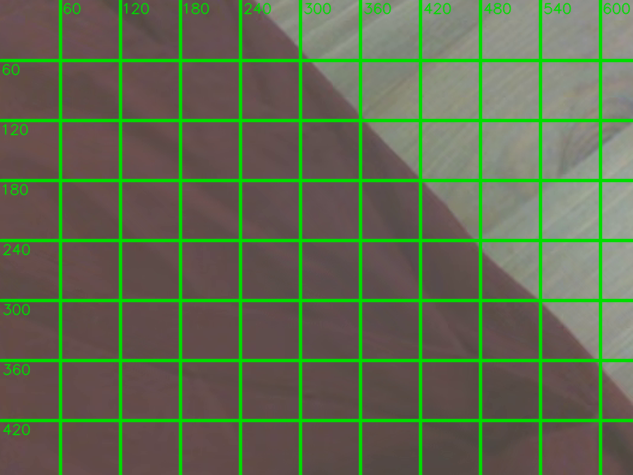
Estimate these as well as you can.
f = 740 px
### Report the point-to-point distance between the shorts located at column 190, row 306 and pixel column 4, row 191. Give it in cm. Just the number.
5.3

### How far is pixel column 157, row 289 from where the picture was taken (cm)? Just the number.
18.0

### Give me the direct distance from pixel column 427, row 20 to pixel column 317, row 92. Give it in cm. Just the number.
3.7

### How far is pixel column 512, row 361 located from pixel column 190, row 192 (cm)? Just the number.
8.9

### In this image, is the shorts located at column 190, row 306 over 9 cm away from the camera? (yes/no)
yes

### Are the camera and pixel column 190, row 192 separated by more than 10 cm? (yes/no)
yes

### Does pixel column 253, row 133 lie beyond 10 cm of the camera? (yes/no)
yes

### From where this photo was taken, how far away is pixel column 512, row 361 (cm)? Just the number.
17.6

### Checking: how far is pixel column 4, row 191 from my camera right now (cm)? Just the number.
18.3

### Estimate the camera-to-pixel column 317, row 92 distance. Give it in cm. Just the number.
19.1

